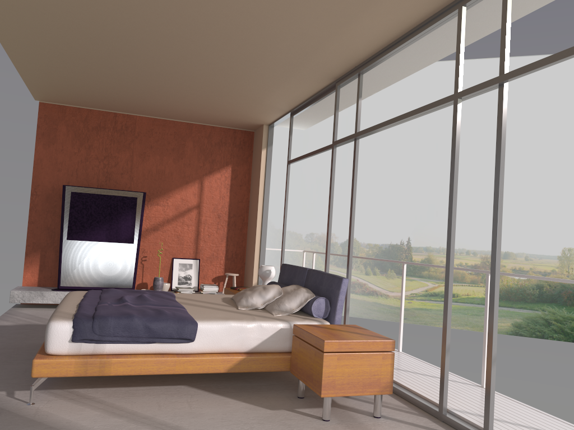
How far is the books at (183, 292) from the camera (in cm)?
807.1
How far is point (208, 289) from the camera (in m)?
8.17
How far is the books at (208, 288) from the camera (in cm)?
818.4
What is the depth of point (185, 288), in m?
8.07
